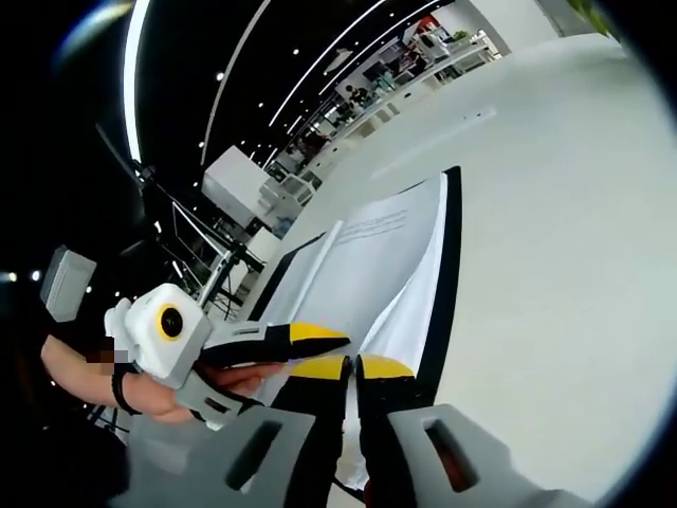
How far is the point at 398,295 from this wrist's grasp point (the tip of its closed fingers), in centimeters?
6.2

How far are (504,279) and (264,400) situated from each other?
0.250m

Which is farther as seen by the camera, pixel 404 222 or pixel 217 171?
pixel 217 171

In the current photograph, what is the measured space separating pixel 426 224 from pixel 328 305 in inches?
4.99

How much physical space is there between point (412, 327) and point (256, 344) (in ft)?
0.405

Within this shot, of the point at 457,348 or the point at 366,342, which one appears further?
the point at 366,342

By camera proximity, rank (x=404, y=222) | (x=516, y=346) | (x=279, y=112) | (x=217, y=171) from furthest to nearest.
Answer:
(x=279, y=112)
(x=217, y=171)
(x=404, y=222)
(x=516, y=346)

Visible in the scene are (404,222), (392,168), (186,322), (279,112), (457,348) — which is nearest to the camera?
(457,348)

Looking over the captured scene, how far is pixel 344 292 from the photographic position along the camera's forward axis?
0.221 metres

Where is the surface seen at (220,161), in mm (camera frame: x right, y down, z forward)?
(-2780, -2129, 3994)

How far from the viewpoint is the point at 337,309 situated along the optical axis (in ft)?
0.692

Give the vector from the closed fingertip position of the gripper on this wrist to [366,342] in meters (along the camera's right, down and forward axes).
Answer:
(0.010, -0.002, 0.026)

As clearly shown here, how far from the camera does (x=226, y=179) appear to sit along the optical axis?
13.003ft

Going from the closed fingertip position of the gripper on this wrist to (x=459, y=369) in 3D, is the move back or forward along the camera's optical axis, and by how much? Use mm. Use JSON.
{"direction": "back", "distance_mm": 25}

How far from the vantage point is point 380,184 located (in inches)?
14.85

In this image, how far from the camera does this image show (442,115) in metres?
0.382

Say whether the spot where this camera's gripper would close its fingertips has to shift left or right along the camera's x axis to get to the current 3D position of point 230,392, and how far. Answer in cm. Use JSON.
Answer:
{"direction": "left", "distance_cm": 9.1}

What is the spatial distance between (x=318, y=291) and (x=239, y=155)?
523.9 centimetres

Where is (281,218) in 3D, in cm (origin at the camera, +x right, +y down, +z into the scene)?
(-128.4, -78.4, 420.5)

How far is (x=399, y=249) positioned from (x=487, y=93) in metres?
0.410

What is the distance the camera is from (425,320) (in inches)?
5.23

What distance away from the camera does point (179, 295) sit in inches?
5.35

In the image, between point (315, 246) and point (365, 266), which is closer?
point (365, 266)

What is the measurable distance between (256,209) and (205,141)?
1.768 metres

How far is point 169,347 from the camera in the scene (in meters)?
0.114

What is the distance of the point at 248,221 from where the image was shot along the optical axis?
438.4cm

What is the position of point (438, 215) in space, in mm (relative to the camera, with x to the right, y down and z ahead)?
(84, -40, 192)
